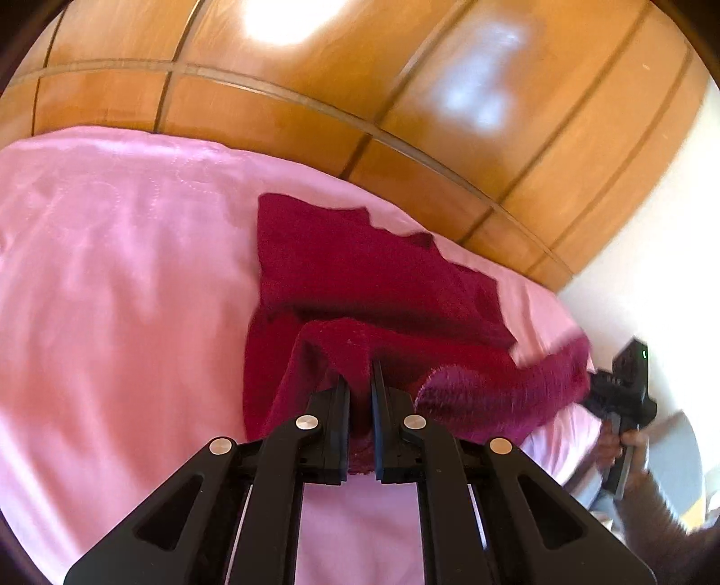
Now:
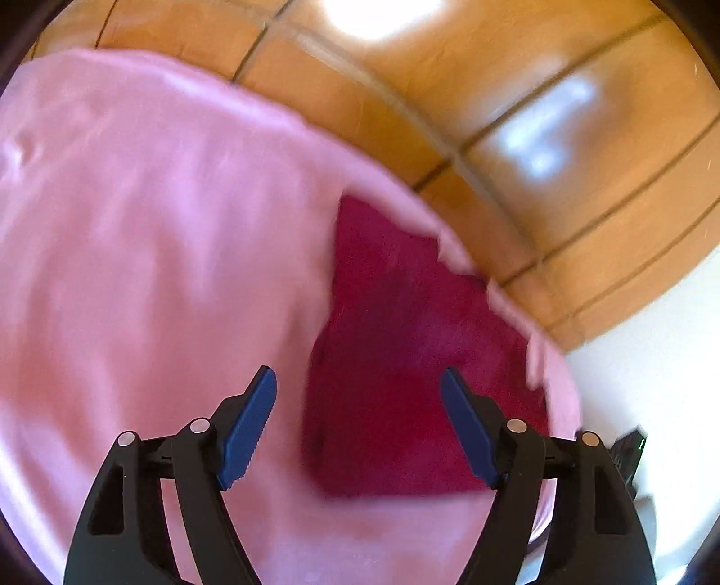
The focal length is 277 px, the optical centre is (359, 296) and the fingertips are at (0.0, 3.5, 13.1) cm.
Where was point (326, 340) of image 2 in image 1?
[259, 321]
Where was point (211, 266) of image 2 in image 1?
[155, 286]
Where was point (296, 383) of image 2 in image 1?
[236, 361]
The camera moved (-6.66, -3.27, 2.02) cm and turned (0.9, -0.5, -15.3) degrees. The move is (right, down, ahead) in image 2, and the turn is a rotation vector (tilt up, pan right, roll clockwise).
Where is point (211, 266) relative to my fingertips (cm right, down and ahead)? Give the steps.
In image 1: (155, 286)
Lens distortion: too large to triangulate
Depth by eye ~ 18.6 cm
Right of the camera ~ -11.1 cm
Down from the camera ~ -2.3 cm
From the fingertips = (right, down, depth) - fingertips = (-11.1, -2.3, 18.6) - (0.0, 3.5, 13.1) = (-11.1, -5.8, 5.5) cm
Between the fingers? no
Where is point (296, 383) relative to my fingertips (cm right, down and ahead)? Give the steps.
In image 1: (236, 361)
Lens distortion: too large to triangulate
Depth by eye ~ 19.0 cm
Right of the camera ~ -4.6 cm
Down from the camera ~ 6.3 cm
From the fingertips = (right, down, depth) - fingertips = (-4.6, 6.3, 19.0) - (0.0, 3.5, 13.1) = (-4.6, 2.8, 5.9) cm
Between the fingers? no
